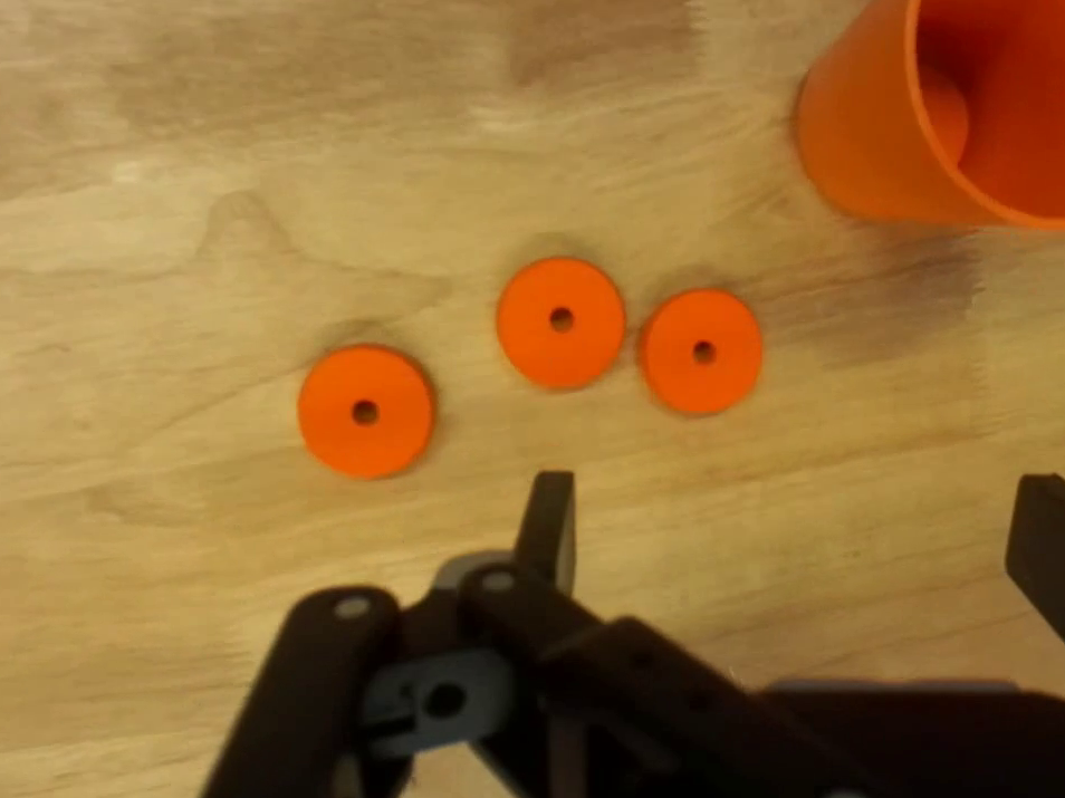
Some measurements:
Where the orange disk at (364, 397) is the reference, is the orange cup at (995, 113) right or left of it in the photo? right
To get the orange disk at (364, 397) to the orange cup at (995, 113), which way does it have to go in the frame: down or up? up
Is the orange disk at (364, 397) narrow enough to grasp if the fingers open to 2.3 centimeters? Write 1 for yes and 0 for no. 0
